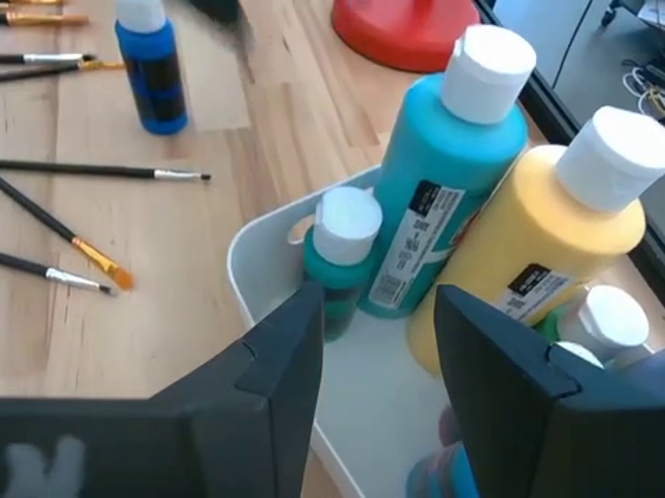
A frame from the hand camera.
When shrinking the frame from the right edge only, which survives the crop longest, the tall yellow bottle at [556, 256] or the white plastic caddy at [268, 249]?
the white plastic caddy

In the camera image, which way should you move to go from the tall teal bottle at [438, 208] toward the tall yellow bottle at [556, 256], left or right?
right

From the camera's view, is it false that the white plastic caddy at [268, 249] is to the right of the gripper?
yes

